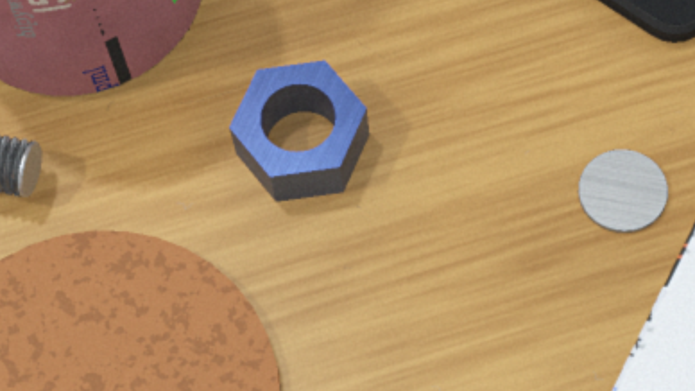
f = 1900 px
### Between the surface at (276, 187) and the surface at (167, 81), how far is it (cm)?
5.0 centimetres

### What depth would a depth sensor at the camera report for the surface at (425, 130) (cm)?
52.3 centimetres

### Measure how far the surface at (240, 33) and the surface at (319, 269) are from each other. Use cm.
7.6 centimetres

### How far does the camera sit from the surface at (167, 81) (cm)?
53.3 centimetres

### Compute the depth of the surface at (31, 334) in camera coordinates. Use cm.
50.1 centimetres

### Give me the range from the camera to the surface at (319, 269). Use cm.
50.8 centimetres

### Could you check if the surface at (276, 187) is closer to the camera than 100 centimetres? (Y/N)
Y

